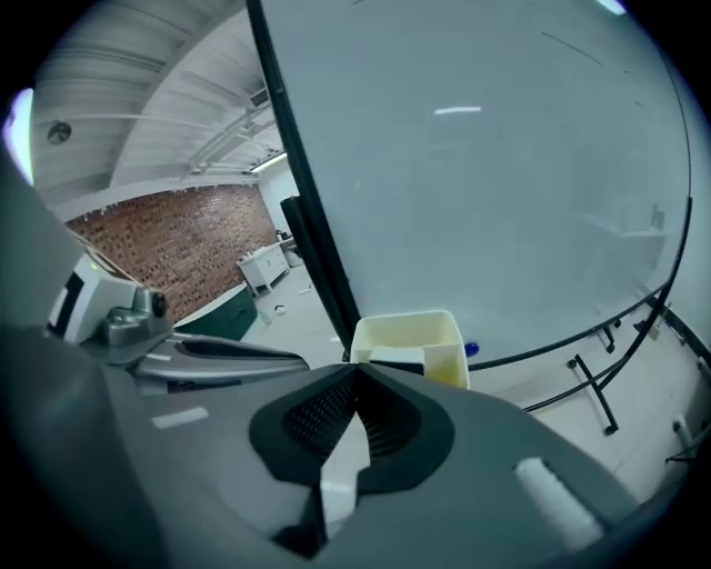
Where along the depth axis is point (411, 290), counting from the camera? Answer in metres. Roughly 0.187m
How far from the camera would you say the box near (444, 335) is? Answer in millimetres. Roughly 192mm
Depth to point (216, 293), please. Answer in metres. Roughly 2.254m
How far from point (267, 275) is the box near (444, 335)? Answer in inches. Roughly 132.7in
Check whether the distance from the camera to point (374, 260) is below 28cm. Yep
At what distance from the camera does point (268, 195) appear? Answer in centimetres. Roughly 330.6cm
